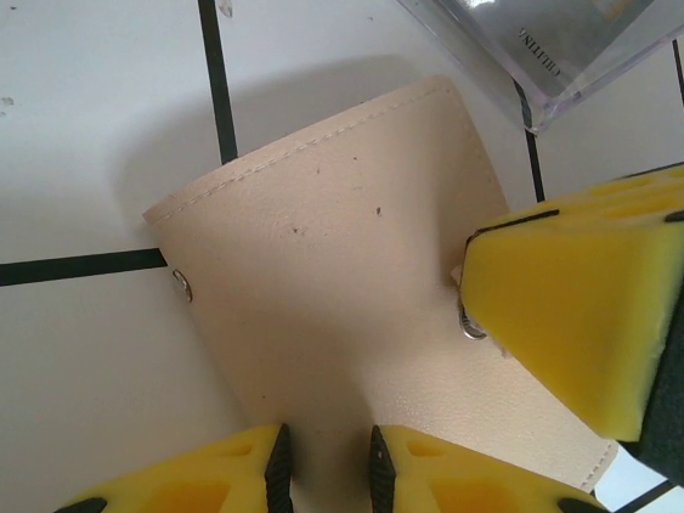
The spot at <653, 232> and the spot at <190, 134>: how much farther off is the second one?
1.5 in
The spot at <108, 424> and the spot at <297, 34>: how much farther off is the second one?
1.2 in
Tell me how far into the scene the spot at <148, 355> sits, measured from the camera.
3.7 in
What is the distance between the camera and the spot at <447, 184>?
4.1 in
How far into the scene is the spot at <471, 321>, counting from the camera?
4.1 in
